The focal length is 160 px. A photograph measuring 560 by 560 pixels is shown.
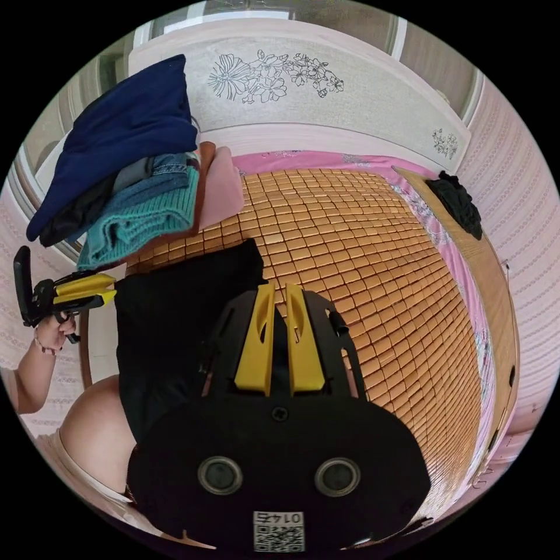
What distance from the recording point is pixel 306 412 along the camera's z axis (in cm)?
4.5

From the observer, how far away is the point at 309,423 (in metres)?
0.042

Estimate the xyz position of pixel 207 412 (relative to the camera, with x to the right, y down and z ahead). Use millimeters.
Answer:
(-24, 43, 44)

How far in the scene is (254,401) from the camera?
4.9cm

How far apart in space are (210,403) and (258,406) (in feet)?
0.057

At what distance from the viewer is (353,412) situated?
4.3 cm

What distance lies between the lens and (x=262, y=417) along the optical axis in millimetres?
44

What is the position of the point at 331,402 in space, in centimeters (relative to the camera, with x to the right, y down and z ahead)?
(1.9, 4.1, 4.7)

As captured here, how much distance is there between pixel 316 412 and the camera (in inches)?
1.77

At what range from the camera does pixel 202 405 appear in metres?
0.046

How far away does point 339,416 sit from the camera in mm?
43

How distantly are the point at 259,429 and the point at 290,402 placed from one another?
14mm

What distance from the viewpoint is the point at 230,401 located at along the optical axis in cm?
4.8

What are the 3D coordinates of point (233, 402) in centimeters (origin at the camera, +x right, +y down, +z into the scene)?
(-1.6, 4.0, 4.8)
